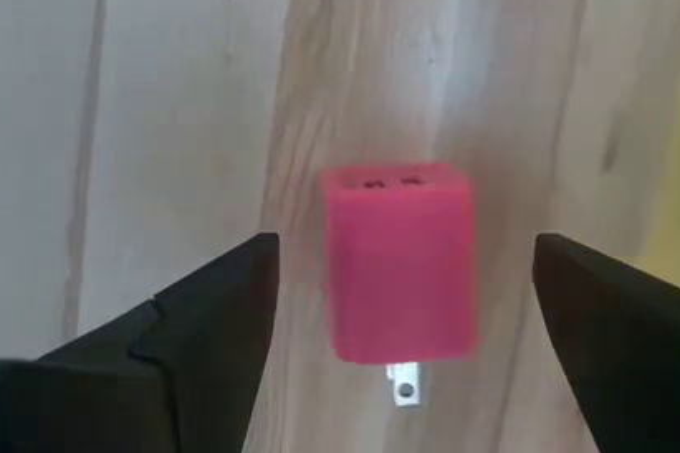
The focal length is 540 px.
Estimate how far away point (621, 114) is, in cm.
15.0
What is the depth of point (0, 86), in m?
0.131
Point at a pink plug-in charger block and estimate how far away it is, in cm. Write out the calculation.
Pixel: (401, 267)
Edges: (328, 267), (474, 260)
Size in pixels = √((474 - 328)² + (267 - 260)²) = 146 px
Real size ≈ 3.2 cm
Distance from the camera = focal length · real size / size in pixels = 540 · 3.2 / 146 = 11.8 cm
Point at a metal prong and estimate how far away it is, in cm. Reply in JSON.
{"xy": [406, 389], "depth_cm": 15.1}
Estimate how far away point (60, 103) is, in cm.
13.3
